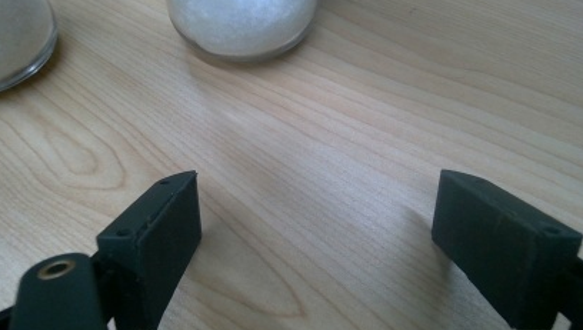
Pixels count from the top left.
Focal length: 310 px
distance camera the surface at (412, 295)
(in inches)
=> About 4.4 inches.
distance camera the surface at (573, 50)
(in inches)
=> About 6.7 inches.
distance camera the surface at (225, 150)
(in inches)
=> About 5.6 inches.
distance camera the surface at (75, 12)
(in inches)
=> About 7.5 inches.
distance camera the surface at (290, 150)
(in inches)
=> About 5.6 inches.
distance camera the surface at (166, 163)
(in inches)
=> About 5.5 inches.
